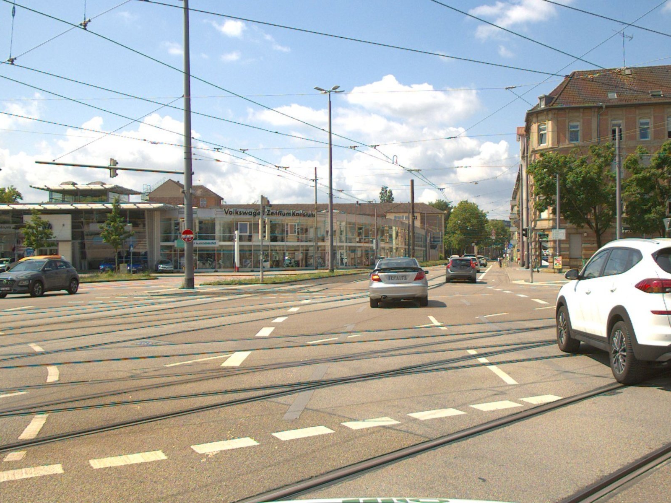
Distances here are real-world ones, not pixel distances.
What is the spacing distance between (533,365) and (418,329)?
4.72 m

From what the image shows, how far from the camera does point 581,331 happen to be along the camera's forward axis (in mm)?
9706

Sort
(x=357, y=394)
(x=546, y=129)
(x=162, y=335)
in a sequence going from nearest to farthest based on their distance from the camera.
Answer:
(x=357, y=394) < (x=162, y=335) < (x=546, y=129)

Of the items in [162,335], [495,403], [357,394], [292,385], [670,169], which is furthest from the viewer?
[670,169]

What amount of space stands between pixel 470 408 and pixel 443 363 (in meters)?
2.69

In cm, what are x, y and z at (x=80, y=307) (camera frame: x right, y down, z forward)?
(-792, 165, 2135)

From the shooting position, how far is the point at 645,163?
65.2 meters

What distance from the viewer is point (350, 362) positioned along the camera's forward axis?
9.25m

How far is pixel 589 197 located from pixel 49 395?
55.1m

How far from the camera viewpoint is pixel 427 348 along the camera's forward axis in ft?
35.3

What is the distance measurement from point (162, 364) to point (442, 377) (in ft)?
12.9

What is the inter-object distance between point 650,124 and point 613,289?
6403cm

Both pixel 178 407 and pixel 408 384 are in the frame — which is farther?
pixel 408 384

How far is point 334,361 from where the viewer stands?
372 inches

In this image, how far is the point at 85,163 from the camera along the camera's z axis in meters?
33.8

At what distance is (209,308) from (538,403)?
1448cm

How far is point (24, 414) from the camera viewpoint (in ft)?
21.8

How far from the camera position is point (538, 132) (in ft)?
225

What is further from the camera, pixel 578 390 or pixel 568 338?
pixel 568 338

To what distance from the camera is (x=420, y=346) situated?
35.9ft

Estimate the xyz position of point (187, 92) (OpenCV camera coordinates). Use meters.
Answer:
(-7.08, -7.29, 32.69)

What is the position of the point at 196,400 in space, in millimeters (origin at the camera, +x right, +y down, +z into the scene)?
(-1438, 1469, 7059)
